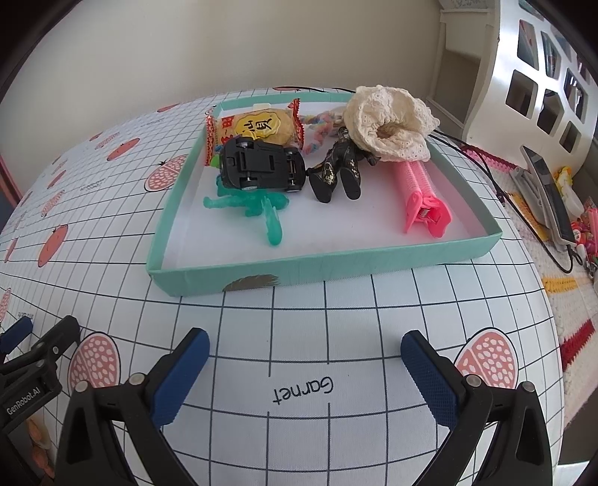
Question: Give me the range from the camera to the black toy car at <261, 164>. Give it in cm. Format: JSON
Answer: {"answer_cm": 13.5}

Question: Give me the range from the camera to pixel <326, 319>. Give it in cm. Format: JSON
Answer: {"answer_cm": 12.1}

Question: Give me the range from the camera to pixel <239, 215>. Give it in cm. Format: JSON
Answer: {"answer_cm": 16.1}

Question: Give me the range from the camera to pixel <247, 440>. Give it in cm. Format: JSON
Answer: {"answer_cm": 8.4}

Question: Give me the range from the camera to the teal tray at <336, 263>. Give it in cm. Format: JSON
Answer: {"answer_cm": 11.6}

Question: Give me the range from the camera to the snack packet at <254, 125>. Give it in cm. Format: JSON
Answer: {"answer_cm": 17.7}

